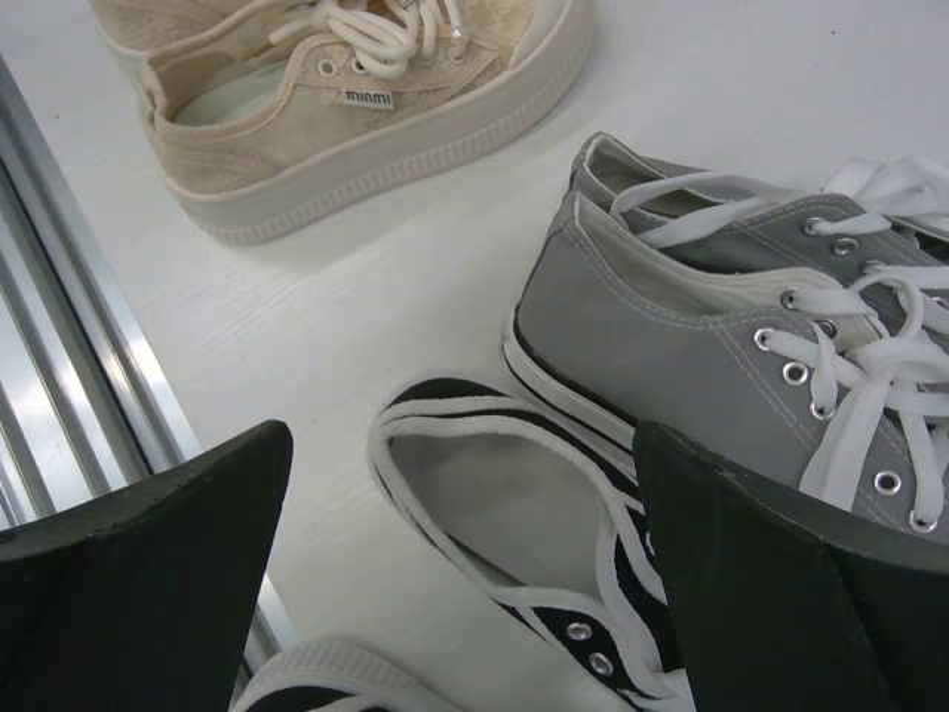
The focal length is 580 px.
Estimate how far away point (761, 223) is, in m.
0.22
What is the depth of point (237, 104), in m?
0.28
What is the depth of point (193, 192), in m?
0.28
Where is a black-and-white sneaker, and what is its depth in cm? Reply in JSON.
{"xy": [536, 518], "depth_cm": 27.4}
